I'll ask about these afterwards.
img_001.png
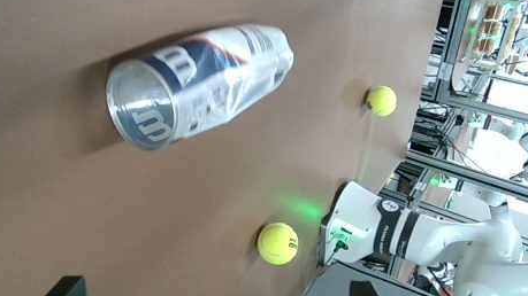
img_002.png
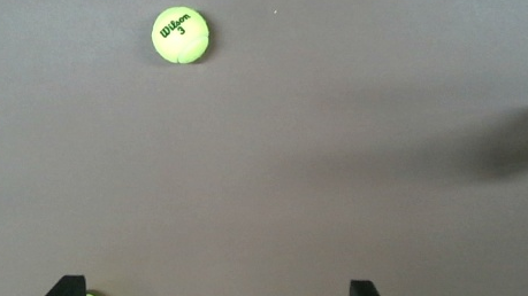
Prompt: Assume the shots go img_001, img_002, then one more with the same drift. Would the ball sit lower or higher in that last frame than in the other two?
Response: higher

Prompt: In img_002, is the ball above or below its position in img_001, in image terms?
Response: above

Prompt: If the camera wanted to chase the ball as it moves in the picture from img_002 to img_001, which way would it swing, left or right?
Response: right

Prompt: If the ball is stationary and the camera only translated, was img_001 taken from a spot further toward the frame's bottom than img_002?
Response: no

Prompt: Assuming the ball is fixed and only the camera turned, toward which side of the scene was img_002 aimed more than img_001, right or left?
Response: right

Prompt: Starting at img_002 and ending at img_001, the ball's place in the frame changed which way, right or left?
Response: right

